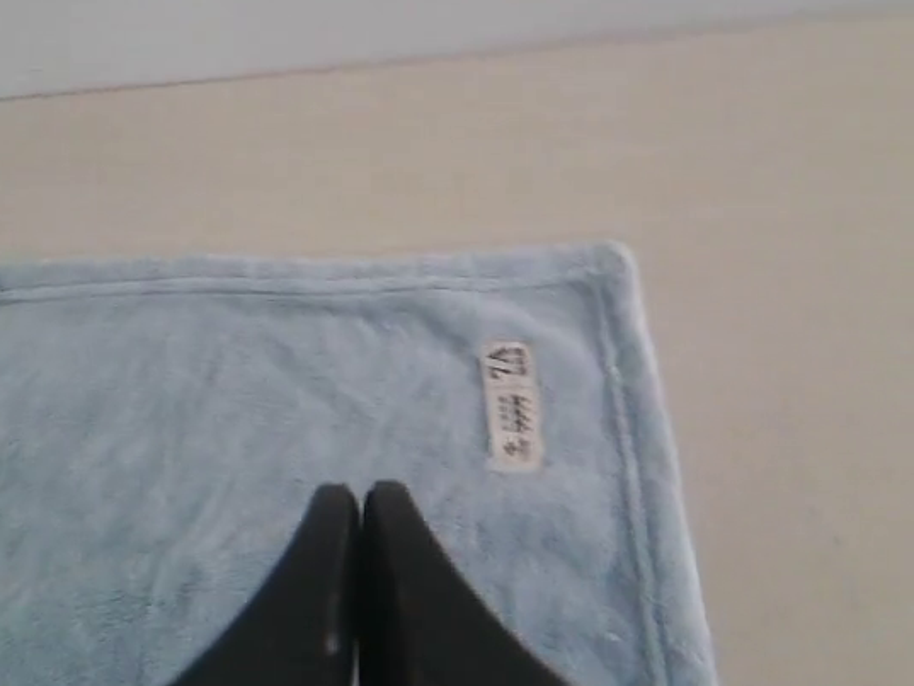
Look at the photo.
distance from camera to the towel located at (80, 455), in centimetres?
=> around 35 centimetres
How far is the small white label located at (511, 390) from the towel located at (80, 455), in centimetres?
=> around 18 centimetres
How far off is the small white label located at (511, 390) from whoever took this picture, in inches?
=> around 14 inches
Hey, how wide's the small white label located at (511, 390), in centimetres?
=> around 2 centimetres
